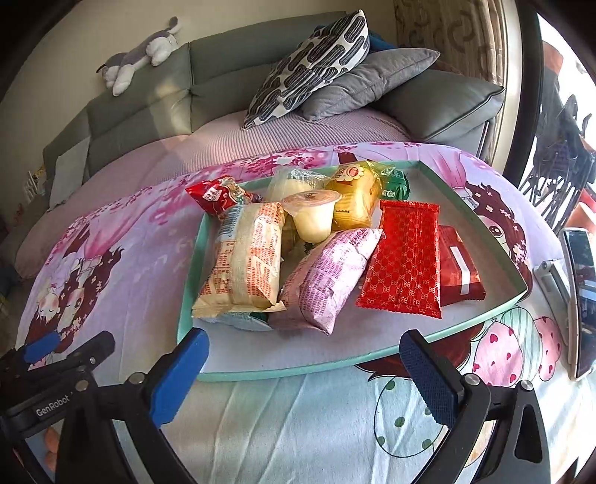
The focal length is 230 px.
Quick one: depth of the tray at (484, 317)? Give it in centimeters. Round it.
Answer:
13 centimeters
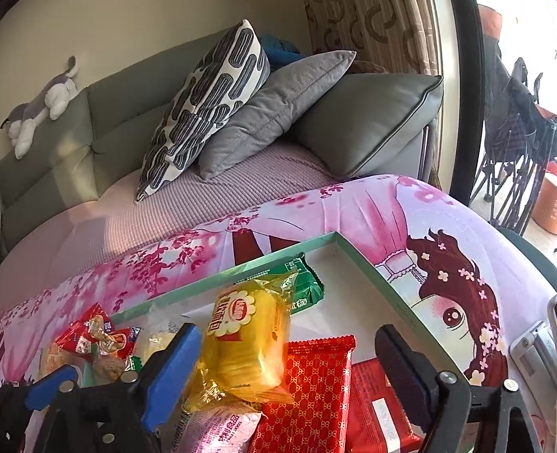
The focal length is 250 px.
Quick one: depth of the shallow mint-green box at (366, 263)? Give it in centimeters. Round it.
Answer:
21 centimeters
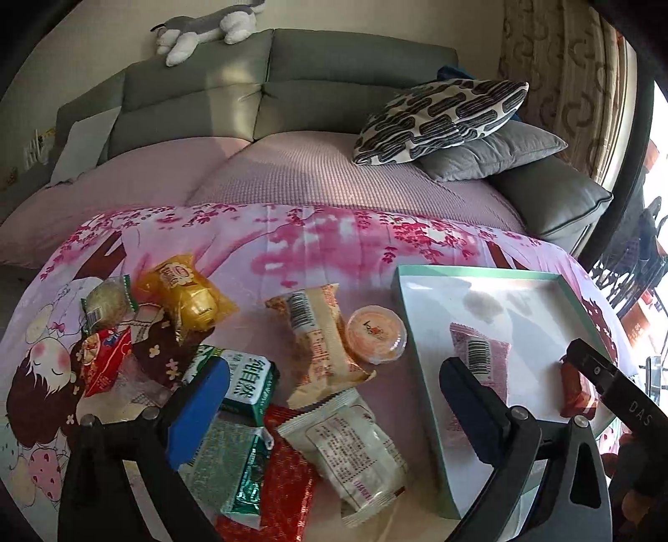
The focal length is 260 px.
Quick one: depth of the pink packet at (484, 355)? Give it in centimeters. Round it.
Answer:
17 centimeters
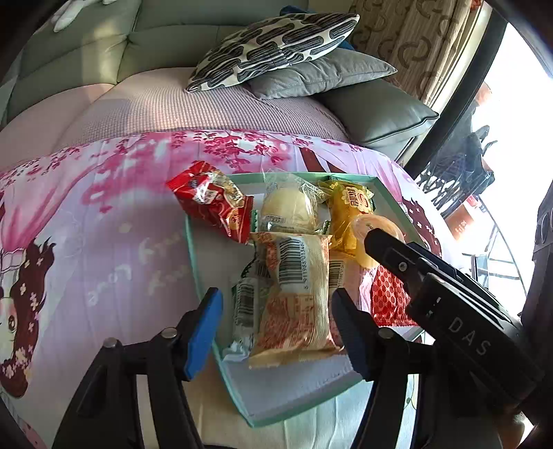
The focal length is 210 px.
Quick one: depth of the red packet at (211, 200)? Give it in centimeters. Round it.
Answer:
17 centimeters
